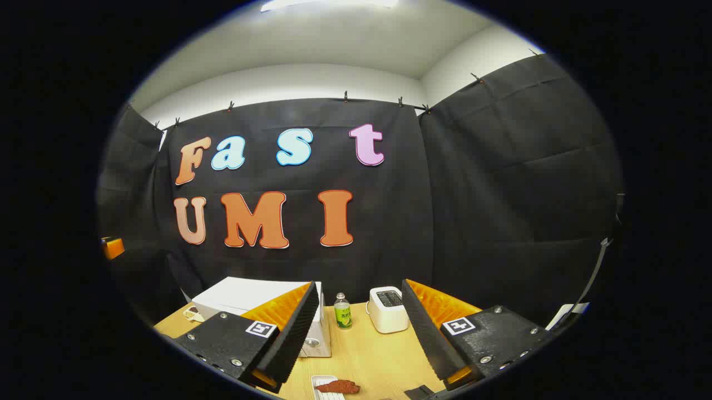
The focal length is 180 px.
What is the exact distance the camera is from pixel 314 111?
0.87m

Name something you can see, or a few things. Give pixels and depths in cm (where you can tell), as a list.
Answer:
- white cap [340,296]: 56.3 cm
- white rectangular tray [322,395]

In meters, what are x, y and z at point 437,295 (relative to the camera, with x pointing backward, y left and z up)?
(-0.105, -0.059, -0.077)

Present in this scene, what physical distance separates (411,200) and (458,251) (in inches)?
16.59

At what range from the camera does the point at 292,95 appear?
3.211ft

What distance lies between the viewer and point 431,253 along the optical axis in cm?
96.4

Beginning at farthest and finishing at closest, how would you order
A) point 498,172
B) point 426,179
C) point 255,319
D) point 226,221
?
point 426,179, point 226,221, point 498,172, point 255,319

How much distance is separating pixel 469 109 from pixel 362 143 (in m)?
0.67

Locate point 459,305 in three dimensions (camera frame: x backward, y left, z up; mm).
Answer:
(-85, -67, -78)

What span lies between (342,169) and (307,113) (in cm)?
44.6

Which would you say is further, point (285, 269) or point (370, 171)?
point (370, 171)

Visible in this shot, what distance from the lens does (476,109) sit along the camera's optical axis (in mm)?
649

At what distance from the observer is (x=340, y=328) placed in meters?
0.53

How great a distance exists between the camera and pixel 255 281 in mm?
570

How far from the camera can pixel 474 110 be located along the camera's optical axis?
66.6cm

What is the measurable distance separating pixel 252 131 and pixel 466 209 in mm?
1249

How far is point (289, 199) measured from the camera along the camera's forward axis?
0.80m

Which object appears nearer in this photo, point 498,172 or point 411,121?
point 498,172
